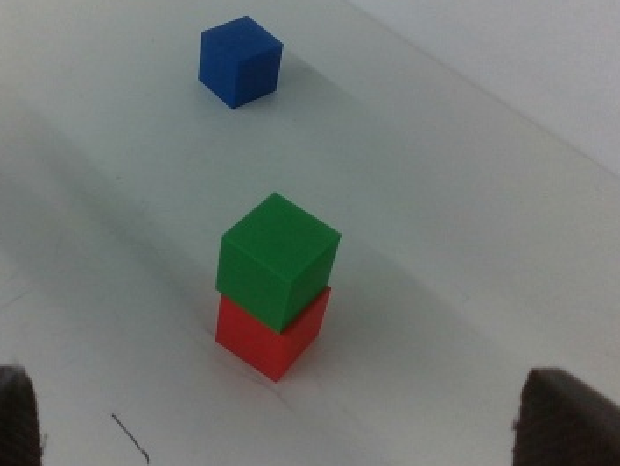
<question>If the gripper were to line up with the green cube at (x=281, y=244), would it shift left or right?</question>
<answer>right</answer>
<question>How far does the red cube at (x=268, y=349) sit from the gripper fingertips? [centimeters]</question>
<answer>36.7</answer>
